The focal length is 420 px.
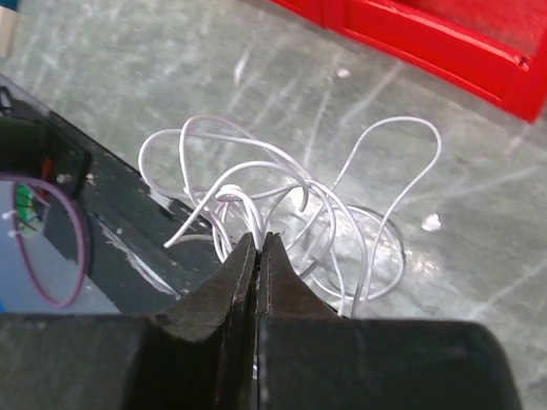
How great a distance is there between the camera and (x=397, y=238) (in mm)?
232

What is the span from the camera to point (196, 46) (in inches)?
13.25

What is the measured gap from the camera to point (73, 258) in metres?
0.426

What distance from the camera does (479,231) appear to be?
207 millimetres

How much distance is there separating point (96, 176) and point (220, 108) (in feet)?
0.569

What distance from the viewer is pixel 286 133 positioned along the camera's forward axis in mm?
280

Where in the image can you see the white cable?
(285, 194)

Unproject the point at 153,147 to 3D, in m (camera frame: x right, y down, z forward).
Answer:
(-0.106, -0.051, 0.364)

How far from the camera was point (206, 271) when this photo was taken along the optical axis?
12.55 inches

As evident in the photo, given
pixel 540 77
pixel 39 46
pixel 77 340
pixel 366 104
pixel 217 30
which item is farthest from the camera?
pixel 39 46

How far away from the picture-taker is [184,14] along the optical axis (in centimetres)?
34.7

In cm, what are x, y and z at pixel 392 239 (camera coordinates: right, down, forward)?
(6.7, 2.0, 23.3)

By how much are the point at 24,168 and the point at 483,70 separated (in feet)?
1.480

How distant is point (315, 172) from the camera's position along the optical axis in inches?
10.42

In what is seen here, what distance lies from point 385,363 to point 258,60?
0.290 m

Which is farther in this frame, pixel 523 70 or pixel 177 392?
pixel 523 70

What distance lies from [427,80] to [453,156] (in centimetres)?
4.5
